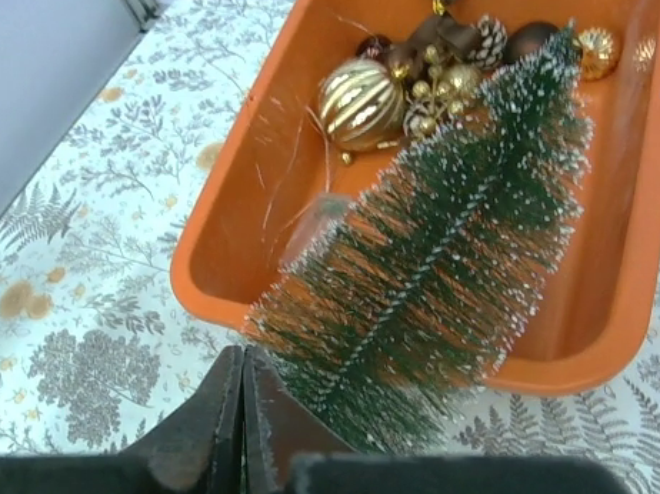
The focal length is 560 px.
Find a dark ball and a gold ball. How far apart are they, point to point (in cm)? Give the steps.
Dark ball: at (532, 34), depth ≈ 44.4 cm
Gold ball: at (599, 42), depth ≈ 43.3 cm
Offset in the image plane ≈ 4.8 cm
Depth offset = 44.4 − 43.3 = 1.1 cm
Straight-line distance = √(offset in the image plane² + depth offset²) = √(4.8² + 1.1²) = 4.9 cm
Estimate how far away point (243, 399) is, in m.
0.107
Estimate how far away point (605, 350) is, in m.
0.261
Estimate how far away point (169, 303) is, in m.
0.520
